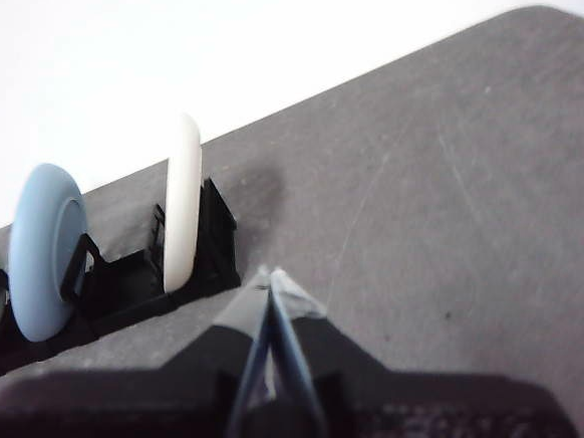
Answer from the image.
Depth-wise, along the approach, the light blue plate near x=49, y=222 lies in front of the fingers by 29.7cm.
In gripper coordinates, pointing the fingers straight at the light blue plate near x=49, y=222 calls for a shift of 21.9cm to the left and 11.6cm down.
